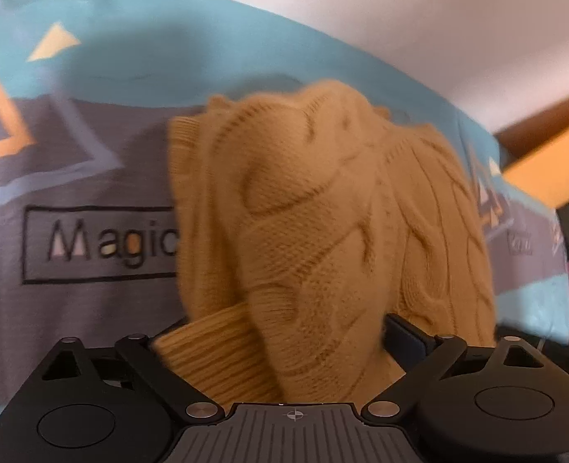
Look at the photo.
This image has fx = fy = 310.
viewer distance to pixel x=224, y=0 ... 218 mm
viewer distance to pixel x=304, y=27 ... 263 mm
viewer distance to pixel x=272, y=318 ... 114 mm
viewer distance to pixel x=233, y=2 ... 223 mm
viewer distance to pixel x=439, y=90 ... 390 mm
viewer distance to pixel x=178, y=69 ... 185 mm
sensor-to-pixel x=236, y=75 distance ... 208 mm
